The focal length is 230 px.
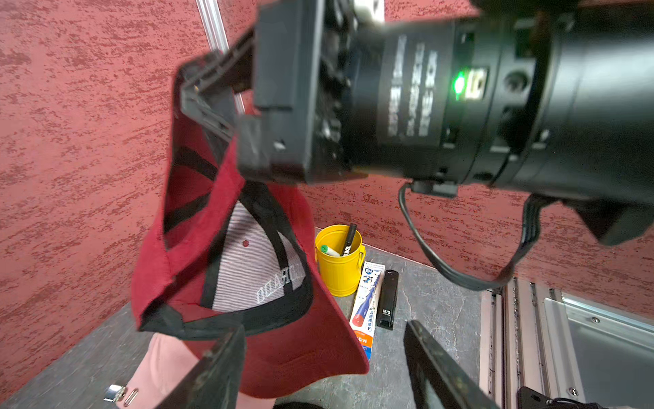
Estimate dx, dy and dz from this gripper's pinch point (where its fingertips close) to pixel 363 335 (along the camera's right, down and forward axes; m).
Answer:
(0.071, 0.175, 0.321)

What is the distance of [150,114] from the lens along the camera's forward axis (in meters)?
0.503

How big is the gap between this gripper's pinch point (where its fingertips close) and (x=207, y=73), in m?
0.132

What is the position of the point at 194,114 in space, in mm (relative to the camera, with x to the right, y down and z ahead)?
(-73, -46, 128)

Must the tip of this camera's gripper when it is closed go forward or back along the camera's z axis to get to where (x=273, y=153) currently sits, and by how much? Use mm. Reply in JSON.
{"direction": "back", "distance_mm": 27}

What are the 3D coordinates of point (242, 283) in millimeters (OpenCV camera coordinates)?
(-68, 62, 191)

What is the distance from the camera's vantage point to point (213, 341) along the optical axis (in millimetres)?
193

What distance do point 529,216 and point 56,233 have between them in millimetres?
663

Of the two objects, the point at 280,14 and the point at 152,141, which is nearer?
the point at 280,14

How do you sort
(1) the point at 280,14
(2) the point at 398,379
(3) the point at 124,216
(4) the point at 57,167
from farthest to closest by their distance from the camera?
(3) the point at 124,216
(4) the point at 57,167
(2) the point at 398,379
(1) the point at 280,14

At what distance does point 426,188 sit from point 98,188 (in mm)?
609

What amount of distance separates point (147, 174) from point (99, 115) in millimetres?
132

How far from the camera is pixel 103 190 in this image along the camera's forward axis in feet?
1.507

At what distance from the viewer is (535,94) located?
64 mm

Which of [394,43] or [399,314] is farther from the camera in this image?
[399,314]

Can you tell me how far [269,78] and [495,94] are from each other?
0.219ft

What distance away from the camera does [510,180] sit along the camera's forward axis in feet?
0.257

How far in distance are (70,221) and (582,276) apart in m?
0.968

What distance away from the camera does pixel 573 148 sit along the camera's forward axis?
2.56 inches

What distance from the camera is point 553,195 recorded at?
81 mm

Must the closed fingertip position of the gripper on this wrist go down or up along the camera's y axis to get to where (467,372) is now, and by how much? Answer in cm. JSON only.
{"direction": "down", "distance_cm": 20.8}

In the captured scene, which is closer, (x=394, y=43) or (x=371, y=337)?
(x=394, y=43)

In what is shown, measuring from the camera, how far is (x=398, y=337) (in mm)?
425

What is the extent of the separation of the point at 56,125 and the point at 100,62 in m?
0.130

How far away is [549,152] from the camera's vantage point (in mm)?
68

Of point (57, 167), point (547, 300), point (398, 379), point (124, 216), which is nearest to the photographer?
point (398, 379)

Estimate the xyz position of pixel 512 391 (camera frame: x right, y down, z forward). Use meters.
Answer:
(0.285, 0.268, 0.347)
